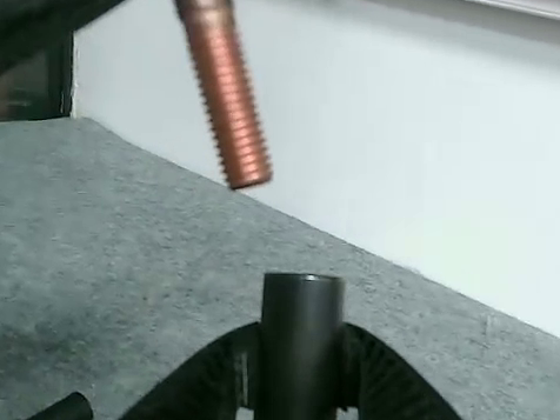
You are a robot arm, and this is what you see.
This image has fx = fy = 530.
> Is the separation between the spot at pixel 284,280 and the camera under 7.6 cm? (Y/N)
N.
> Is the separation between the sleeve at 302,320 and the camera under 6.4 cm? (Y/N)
N.
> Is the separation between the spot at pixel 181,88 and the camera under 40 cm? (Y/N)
N.
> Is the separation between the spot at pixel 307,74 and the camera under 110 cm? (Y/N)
Y.
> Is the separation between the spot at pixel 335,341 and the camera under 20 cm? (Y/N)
Y.
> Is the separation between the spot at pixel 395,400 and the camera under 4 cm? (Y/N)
N.
